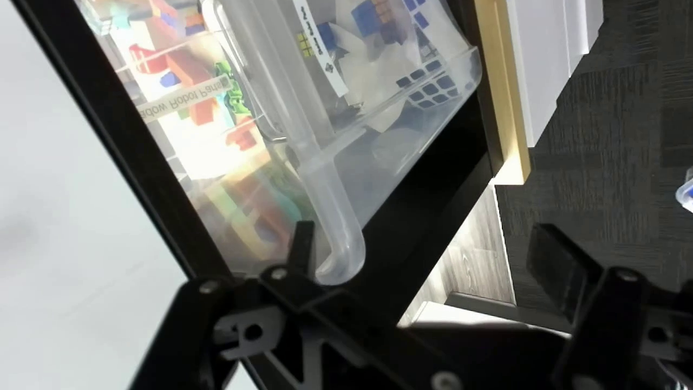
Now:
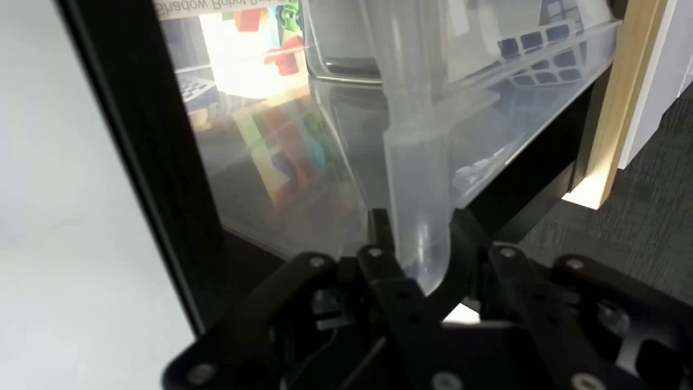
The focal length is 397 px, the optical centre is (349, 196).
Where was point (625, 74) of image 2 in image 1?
[499, 78]
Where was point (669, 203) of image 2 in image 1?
[618, 161]
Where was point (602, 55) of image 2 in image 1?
[471, 73]
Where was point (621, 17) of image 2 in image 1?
[478, 42]
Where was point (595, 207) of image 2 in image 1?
[521, 183]
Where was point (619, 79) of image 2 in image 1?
[497, 84]
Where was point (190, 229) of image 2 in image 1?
[207, 259]
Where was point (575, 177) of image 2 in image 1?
[494, 164]
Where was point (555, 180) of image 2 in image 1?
[475, 170]
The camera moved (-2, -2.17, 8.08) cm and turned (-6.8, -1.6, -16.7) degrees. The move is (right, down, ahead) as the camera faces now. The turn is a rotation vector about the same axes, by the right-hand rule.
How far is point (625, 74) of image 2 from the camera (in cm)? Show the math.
Same point in image 1: (499, 78)
Lens distortion: small
With the camera's turn undone = (499, 78) rotated by (6.8, 1.6, 16.7) degrees = (554, 77)
Shift in x = 554 - 625 = -71 px
Pixels from centre = 554 - 349 = 205 px
Depth = (focal length * move right - pixels from centre * move ahead) / shift = (397 * (-2) - 205 * 8.08) / (-71) = (-794 - 1656.4) / (-71) = -2450.4 / (-71) = 34.5 cm
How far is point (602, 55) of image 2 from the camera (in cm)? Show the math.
Same point in image 1: (471, 73)
Lens distortion: small
With the camera's turn undone = (471, 73) rotated by (6.8, 1.6, 16.7) degrees = (527, 63)
Shift in x = 527 - 602 = -75 px
Pixels from centre = 527 - 349 = 178 px
Depth = (focal length * move right - pixels from centre * move ahead) / shift = (397 * (-2) - 178 * 8.08) / (-75) = (-794 - 1438.24) / (-75) = -2232.24 / (-75) = 29.8 cm
